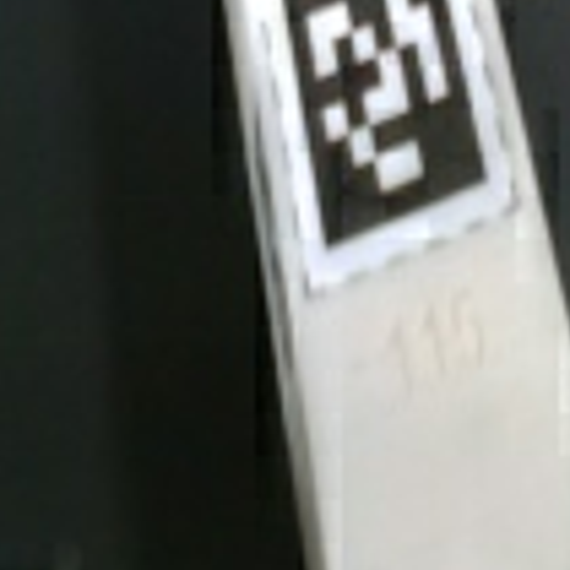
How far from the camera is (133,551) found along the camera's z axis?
11.9 cm

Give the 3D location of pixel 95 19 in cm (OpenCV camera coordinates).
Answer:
(-2.9, -2.3, 13.7)

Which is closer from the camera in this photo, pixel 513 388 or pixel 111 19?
pixel 513 388

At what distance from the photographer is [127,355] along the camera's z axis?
12.5 centimetres

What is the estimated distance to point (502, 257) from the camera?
9.3 centimetres

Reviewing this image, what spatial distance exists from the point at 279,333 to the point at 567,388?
3.7 centimetres

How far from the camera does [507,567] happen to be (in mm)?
85

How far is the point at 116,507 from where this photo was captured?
0.120 metres

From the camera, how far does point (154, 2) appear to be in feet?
0.453

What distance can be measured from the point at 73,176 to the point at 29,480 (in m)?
0.026

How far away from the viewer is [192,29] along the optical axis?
0.449 ft

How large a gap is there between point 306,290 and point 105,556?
4.2cm

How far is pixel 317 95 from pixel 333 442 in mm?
23

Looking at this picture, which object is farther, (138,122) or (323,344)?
(138,122)

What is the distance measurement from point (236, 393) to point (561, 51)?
6.1 cm

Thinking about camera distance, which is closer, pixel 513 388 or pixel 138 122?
pixel 513 388

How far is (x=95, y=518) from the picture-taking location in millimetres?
120

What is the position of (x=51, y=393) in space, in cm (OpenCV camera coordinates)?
(-3.2, 0.8, 12.4)

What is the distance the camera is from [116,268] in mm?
128

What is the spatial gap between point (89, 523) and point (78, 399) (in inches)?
0.40

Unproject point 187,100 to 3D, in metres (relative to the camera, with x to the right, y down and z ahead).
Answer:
(-0.015, -0.016, 0.134)
